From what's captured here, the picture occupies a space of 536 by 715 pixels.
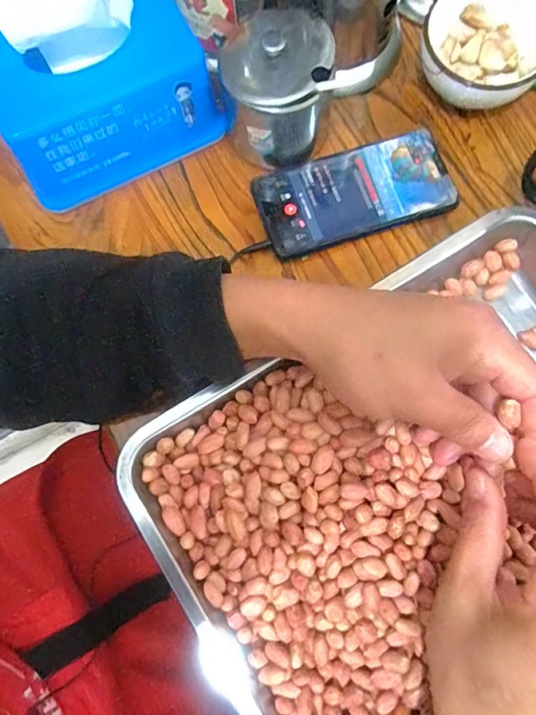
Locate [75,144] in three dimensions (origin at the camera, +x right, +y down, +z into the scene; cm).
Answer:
(-13.3, -14.7, 33.4)

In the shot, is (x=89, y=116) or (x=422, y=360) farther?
(x=89, y=116)

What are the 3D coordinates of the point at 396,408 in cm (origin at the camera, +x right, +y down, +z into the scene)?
(6.3, 2.6, 22.1)

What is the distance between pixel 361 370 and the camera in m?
0.22

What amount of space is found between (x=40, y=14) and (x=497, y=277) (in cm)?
35.6

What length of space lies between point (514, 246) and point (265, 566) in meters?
0.28

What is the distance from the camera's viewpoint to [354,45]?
37.9 centimetres

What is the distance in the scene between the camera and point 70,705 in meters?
0.40

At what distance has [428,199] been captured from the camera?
14.41 inches

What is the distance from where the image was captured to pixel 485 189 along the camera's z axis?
0.38 metres

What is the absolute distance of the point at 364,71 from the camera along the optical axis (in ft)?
1.31

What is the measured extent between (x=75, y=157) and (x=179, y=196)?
0.08 meters

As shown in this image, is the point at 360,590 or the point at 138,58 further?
the point at 138,58

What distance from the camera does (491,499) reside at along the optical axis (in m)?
0.22

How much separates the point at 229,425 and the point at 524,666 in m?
0.20

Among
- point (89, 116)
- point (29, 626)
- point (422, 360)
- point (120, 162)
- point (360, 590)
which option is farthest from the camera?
point (29, 626)

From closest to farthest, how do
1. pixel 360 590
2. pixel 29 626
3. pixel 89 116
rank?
1. pixel 360 590
2. pixel 89 116
3. pixel 29 626

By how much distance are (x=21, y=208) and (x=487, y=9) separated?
1.329ft

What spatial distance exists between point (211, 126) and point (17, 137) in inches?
5.55

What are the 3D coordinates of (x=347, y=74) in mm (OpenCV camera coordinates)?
(66, -229, 390)

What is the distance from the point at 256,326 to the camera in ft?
0.80

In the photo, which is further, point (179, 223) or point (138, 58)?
point (179, 223)

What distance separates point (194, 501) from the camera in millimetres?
296
